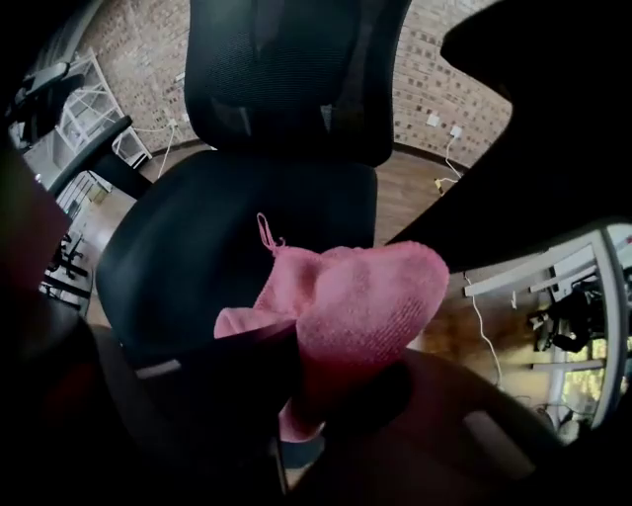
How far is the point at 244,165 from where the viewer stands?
0.247 meters

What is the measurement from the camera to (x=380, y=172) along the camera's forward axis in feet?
3.334

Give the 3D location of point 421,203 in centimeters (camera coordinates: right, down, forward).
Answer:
(71.4, -30.7, 88.0)

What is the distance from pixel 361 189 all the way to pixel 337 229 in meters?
0.087

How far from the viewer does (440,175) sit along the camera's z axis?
102.6cm

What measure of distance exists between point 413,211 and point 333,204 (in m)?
0.887

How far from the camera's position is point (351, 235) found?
194 mm

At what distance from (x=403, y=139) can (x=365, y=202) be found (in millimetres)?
1438

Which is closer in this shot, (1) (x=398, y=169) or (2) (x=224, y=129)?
(2) (x=224, y=129)

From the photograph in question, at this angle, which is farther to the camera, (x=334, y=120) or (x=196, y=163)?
(x=196, y=163)

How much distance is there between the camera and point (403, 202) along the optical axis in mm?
888

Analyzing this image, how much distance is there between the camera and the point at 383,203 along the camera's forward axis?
88.9 cm

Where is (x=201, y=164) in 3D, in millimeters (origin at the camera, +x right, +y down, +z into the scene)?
(-257, -185, 256)

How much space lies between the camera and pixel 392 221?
0.823 meters

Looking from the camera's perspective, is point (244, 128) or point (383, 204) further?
point (383, 204)

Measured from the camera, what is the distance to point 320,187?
8.78 inches

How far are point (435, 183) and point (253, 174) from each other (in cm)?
136.6

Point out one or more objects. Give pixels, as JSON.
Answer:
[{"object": "cloth", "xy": [351, 297]}, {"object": "seat", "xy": [218, 228]}]
